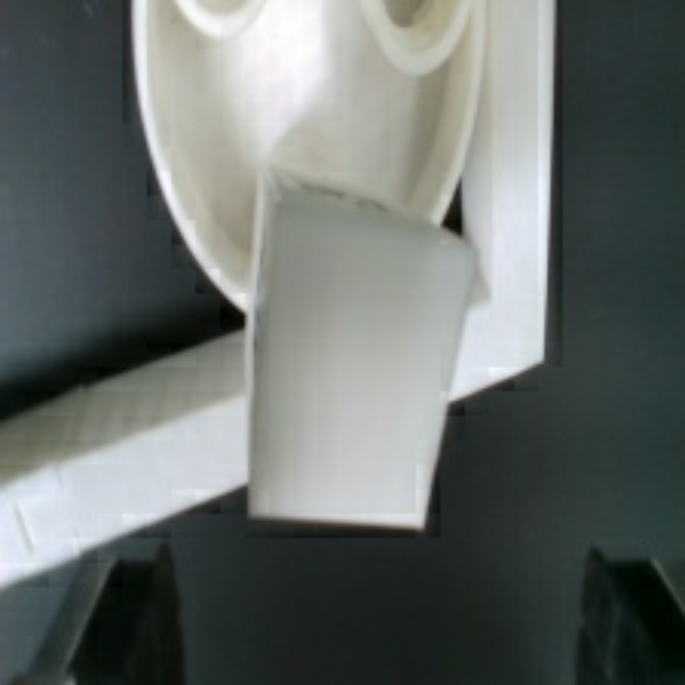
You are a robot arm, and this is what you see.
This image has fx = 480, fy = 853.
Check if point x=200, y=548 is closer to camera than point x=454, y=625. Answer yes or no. Yes
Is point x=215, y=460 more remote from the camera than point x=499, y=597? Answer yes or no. No
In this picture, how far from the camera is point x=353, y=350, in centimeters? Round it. 9cm
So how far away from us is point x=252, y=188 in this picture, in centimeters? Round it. 17cm
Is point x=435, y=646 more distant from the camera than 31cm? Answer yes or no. No
